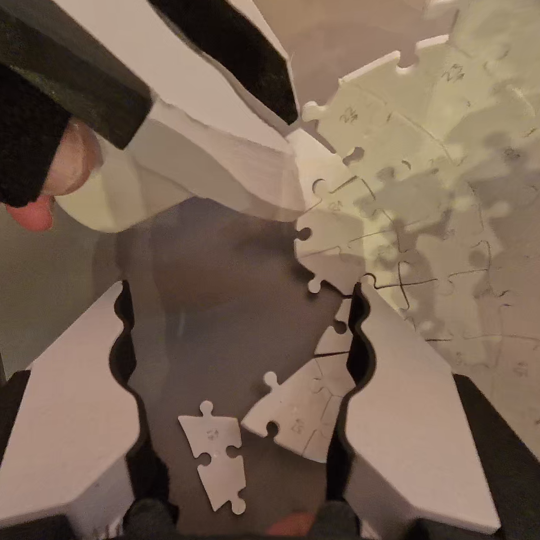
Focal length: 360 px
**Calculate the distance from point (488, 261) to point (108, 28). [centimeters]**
11.7 cm

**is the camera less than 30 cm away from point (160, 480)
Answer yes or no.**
yes

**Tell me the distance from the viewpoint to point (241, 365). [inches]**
6.0 in

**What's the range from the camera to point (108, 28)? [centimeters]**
6.9 cm

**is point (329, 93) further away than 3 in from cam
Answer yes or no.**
yes

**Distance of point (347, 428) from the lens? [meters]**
0.072 m

